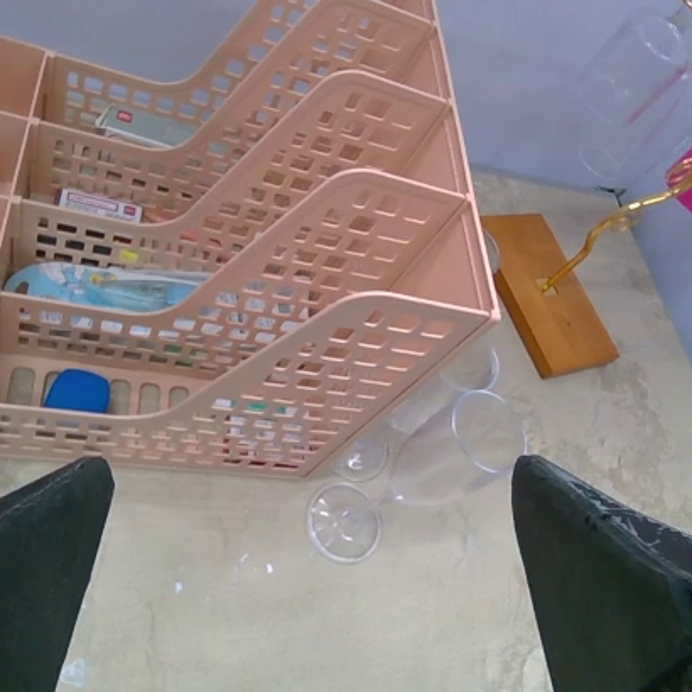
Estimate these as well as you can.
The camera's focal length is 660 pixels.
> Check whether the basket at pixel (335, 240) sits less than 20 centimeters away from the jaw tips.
No
